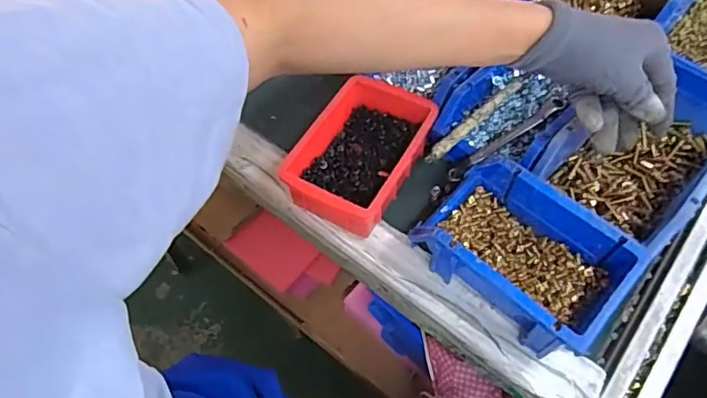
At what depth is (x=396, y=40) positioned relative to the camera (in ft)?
1.173

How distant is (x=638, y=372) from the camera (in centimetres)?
45.7

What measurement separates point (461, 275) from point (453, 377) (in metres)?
0.173

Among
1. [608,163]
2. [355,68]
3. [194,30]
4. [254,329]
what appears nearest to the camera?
[194,30]

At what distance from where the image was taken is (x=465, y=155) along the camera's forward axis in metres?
0.505

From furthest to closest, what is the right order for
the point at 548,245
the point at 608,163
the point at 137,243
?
the point at 608,163 > the point at 548,245 > the point at 137,243

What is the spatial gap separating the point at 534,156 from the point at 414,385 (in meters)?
0.453

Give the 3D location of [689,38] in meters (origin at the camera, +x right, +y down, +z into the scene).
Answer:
(0.331, -0.159, 0.513)

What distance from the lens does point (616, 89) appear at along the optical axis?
392 millimetres

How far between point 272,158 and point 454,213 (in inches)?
7.75

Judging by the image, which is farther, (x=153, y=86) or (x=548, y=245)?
(x=548, y=245)

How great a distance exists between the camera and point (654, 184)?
1.615 feet

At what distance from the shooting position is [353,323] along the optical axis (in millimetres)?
806

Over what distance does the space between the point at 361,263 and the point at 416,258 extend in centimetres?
5.0

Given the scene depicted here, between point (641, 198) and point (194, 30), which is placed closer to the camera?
point (194, 30)

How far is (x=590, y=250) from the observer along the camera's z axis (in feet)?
1.456

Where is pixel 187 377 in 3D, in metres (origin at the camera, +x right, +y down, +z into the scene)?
(-0.161, 0.174, 0.507)

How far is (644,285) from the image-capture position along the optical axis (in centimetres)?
46.7

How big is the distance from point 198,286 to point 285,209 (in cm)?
86.2

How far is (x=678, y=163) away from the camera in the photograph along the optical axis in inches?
19.51

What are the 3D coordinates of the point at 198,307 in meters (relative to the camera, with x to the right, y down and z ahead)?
(-0.374, 0.260, 1.254)

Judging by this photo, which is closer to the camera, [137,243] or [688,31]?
[137,243]
